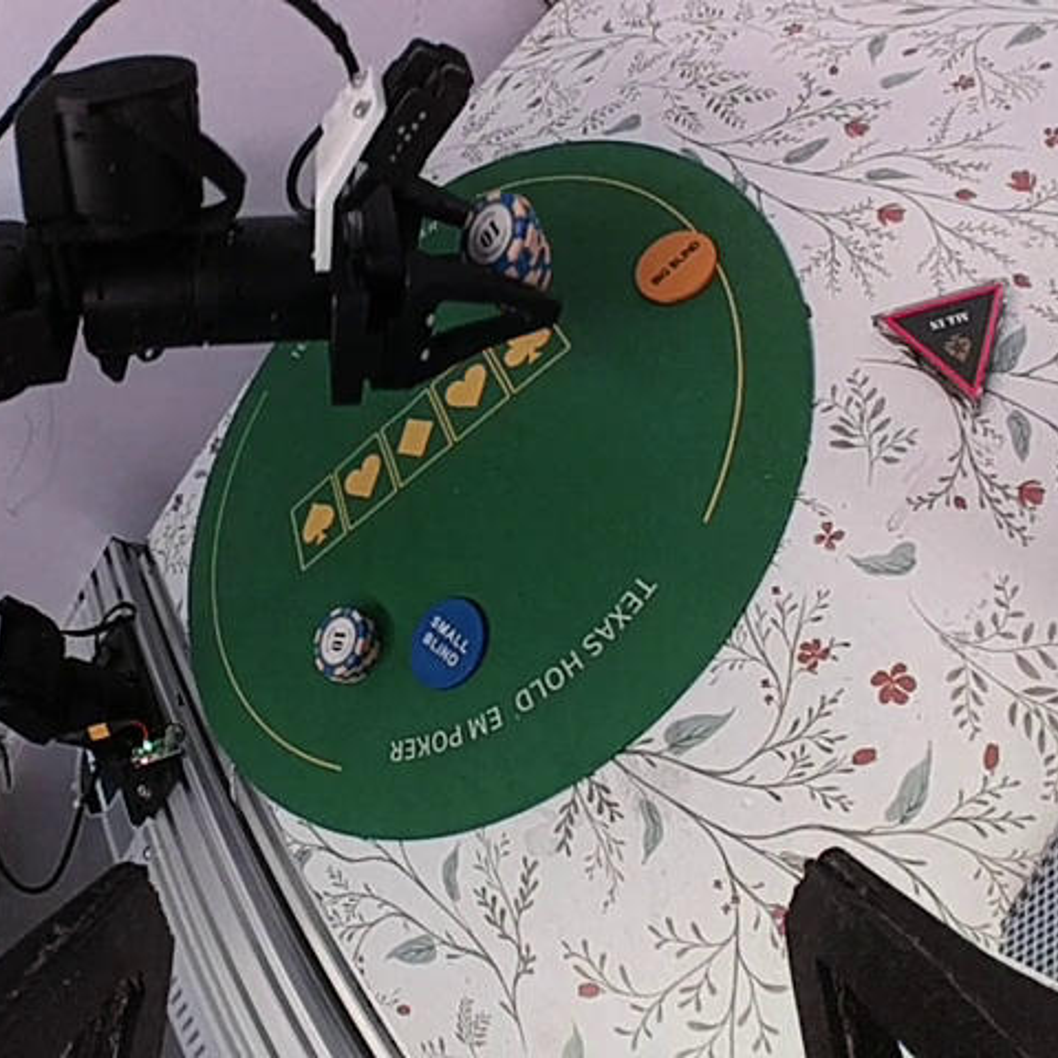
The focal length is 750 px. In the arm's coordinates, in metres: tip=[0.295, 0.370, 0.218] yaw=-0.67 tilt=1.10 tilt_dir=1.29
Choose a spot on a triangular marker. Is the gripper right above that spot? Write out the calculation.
Triangular marker: pixel (946, 331)
Going straight down, the gripper lands at: (812, 884)
Offset right in the picture ≈ 0.114 m
Offset up in the picture ≈ 0.201 m
Picture right, in the arm's axes = (cos(yaw), sin(yaw)) = (cos(-0.67), sin(-0.67)) = (0.784, -0.621)
Picture up, in the arm's axes = (-sin(yaw), cos(yaw)) = (0.621, 0.784)
Move = offset right × picture right + offset up × picture up = 0.114 × (0.784, -0.621) + 0.201 × (0.621, 0.784) = (0.214, 0.087) m
Goal = tip + move = (0.295, 0.370) + (0.214, 0.087) = (0.509, 0.457) m
Distance to move = √(0.214² + 0.087²) = 0.231 m
Lined up (within 0.02 m)? 0.231 ≥ 0.02, so no
